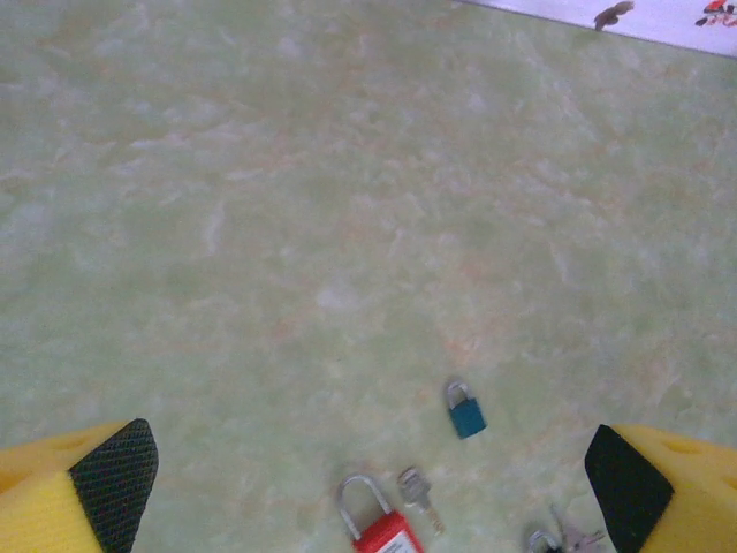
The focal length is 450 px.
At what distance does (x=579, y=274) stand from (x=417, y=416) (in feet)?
0.711

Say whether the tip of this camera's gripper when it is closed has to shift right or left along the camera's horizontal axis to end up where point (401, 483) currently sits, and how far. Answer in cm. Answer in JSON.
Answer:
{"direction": "right", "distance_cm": 2.3}

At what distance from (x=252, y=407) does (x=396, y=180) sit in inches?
8.62

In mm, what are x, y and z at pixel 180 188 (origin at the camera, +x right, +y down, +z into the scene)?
(-139, -65, 334)

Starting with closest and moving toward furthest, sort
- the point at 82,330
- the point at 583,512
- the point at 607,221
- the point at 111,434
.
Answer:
the point at 111,434
the point at 82,330
the point at 583,512
the point at 607,221

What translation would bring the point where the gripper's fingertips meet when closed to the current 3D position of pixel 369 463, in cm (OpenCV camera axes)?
(-0.1, 10.9, 23.8)

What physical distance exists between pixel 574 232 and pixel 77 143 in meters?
0.432

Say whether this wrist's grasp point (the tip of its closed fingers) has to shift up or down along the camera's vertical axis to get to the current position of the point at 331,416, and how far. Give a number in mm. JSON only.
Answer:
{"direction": "down", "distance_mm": 73}

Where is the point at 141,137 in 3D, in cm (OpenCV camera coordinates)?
(-16.8, -10.2, 33.3)

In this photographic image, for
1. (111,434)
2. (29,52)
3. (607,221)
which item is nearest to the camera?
(111,434)

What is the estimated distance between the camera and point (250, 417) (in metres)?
0.315

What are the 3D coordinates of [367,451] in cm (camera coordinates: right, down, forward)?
(0.0, 13.0, 33.5)

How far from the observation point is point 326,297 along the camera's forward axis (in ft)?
1.151

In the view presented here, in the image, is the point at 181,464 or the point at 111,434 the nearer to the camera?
the point at 111,434

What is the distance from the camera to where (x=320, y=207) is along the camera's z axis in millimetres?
366

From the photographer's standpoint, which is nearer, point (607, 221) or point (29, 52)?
point (29, 52)

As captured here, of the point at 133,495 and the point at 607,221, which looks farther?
the point at 607,221

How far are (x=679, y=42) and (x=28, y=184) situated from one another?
71.3cm

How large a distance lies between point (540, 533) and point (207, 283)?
327 millimetres

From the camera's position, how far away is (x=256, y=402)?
318 millimetres

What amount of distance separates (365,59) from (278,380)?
29.3 centimetres

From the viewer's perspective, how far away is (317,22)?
404 mm

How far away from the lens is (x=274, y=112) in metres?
0.371

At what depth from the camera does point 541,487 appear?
14.72 inches

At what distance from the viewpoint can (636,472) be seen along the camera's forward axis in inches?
3.10

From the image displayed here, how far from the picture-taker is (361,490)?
32.8 cm

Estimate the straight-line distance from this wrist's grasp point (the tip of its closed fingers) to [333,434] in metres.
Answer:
0.252
